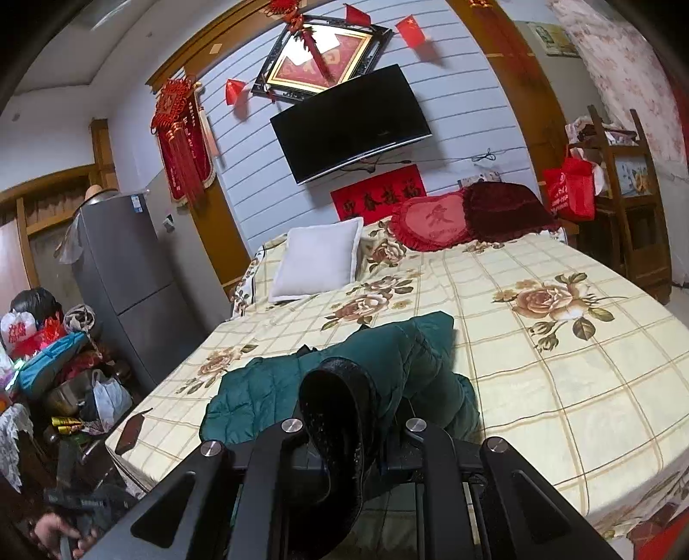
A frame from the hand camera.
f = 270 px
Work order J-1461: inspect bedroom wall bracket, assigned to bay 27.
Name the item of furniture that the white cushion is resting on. The bed.
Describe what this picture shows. A bedroom seen through a wide-angle lens, with a dark green padded garment on a flower-patterned bed, a television and red decorations on the wall, a grey fridge and a pile of bags to the left, and black gripper parts in the foreground.
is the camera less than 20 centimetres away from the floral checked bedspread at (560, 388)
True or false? false
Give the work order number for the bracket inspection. The work order number is J-1461.
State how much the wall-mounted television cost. Can't tell from the photo.
